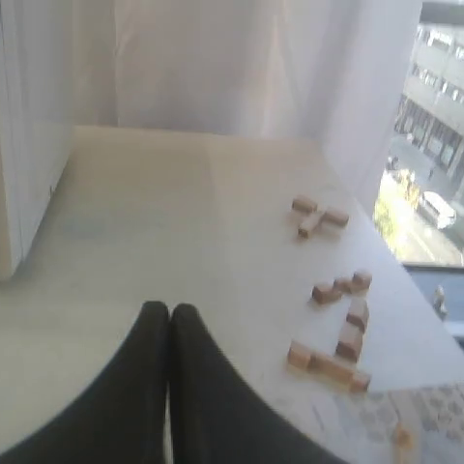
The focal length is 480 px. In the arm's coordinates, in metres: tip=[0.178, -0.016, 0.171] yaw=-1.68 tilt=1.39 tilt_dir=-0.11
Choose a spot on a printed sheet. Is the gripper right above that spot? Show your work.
Printed sheet: at (413, 417)
Spot straight below the gripper: below the image
Gap right in the image ≈ 0.167 m
Gap up in the image ≈ 0.115 m
Image right, in the arm's axes = (cos(yaw), sin(yaw)) = (cos(-1.68), sin(-1.68)) = (-0.109, -0.994)
Image up, in the arm's axes = (-sin(yaw), cos(yaw)) = (0.994, -0.109)
Move = gap right × image right + gap up × image up = 0.167 × (-0.109, -0.994) + 0.115 × (0.994, -0.109) = (0.096, -0.179) m
New position = tip + move = (0.178, -0.016) + (0.096, -0.179) = (0.274, -0.195) m
Distance to move = √(0.096² + (-0.179)²) = 0.203 m
Lined up (within 0.02 m)? 0.203 ≥ 0.02, so no
